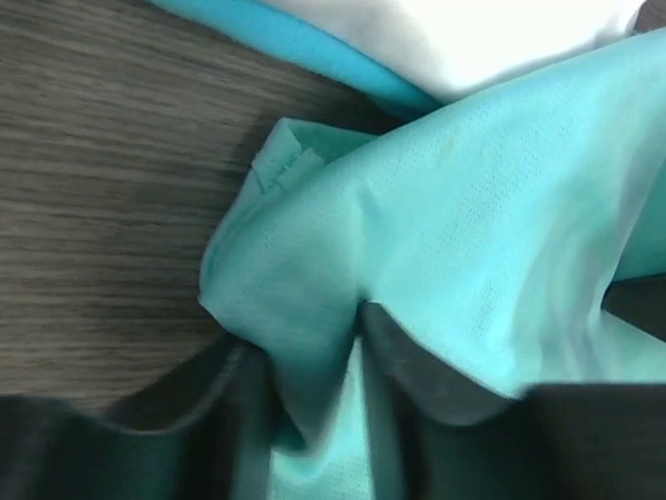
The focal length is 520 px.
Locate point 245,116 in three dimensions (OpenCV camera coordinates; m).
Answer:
(-0.023, -0.036, 0.140)

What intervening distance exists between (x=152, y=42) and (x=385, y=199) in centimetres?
6.8

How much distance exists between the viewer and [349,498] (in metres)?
0.162

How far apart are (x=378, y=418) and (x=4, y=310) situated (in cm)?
8.7

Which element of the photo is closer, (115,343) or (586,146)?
(115,343)

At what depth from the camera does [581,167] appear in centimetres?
17.0

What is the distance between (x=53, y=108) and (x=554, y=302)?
0.183m

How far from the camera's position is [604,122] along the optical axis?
0.540ft

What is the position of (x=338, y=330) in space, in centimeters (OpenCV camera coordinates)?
(0.2, 2.0, 13.5)

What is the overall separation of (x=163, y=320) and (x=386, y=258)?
6.2cm

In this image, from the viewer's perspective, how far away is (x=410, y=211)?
0.461 feet

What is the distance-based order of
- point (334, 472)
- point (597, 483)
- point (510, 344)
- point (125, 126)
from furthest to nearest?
point (510, 344) → point (334, 472) → point (125, 126) → point (597, 483)

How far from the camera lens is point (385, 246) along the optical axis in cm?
14.1

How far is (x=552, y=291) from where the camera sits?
20.3cm

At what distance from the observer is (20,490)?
0.030 meters

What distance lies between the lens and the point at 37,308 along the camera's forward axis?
0.120 m

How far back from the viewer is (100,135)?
122 mm

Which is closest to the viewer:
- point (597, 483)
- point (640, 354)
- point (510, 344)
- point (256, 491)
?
point (597, 483)

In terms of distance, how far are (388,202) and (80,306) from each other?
8.0cm

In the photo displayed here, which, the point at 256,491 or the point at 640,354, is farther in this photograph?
the point at 640,354

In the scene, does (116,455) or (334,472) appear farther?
(334,472)

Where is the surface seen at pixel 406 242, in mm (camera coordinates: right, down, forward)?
(20, -2, 145)

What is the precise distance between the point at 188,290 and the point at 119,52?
6.1 centimetres
